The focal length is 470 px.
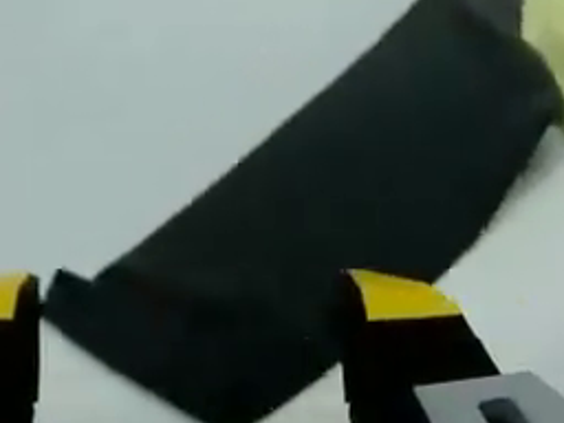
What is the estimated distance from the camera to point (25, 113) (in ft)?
0.893

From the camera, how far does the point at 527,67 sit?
0.235 meters

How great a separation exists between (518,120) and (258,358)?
0.167 m

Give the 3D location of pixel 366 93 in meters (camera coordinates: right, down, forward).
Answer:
(0.048, -0.063, 0.253)

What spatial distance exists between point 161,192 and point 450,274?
0.455 feet

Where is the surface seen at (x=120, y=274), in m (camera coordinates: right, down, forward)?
(-0.068, 0.029, 0.194)

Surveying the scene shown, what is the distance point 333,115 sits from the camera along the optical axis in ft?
0.807

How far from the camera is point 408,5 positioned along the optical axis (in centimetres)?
31.4

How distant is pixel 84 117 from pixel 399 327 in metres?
0.234

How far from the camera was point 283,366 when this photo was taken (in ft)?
0.548

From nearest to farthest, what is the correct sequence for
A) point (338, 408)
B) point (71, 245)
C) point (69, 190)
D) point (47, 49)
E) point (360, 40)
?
point (338, 408) → point (71, 245) → point (69, 190) → point (360, 40) → point (47, 49)

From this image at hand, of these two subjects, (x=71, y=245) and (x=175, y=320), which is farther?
(x=71, y=245)

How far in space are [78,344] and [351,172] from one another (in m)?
0.142

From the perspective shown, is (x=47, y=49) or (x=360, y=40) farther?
(x=47, y=49)

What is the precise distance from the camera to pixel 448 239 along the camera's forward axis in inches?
7.63

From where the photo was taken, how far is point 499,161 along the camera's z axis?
0.684ft

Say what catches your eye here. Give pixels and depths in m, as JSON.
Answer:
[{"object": "white tabletop", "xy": [14, 71], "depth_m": 0.307}]

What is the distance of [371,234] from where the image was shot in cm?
19.9
